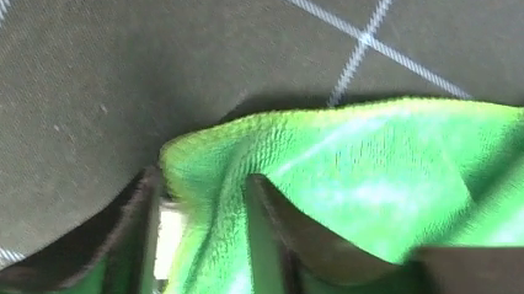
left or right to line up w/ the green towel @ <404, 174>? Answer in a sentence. To reach the green towel @ <404, 174>, the hand has to go right.
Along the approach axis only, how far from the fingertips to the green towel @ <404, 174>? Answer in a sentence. In the pointing direction, the distance still to close between the jaws and the green towel @ <404, 174> is 12mm.
